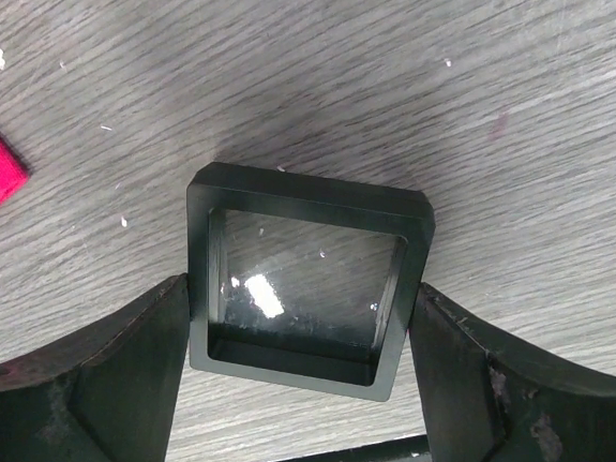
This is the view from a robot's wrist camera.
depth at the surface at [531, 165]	0.133 m.
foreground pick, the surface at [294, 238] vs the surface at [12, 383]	The surface at [12, 383].
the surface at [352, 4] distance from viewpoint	0.122 m.
